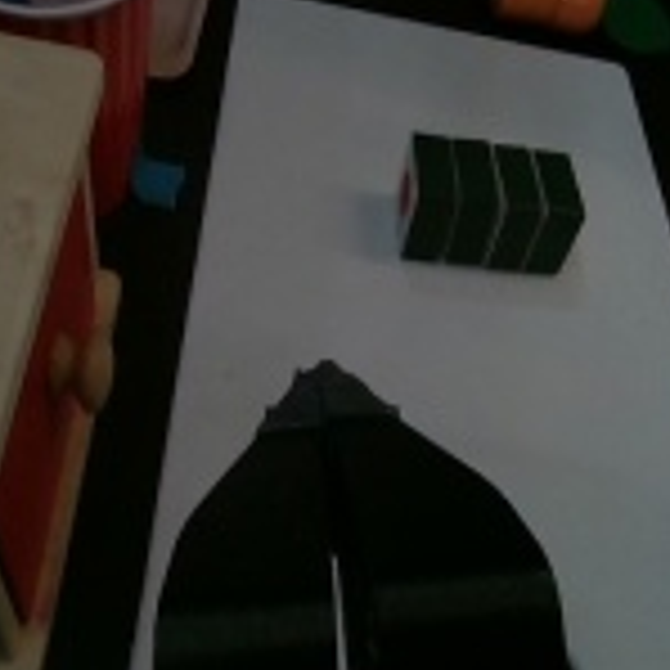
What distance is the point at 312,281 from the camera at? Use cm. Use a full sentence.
Looking through the camera, the point at 312,281 is about 37.9 cm away.
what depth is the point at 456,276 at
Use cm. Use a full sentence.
The point at 456,276 sits 39.3 cm from the camera.
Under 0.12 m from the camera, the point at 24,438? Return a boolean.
false
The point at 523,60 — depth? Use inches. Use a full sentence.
The depth of the point at 523,60 is 19.7 in.
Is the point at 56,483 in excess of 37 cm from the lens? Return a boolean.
false
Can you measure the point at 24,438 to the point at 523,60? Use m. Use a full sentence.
The actual distance between the point at 24,438 and the point at 523,60 is close to 0.399 m.
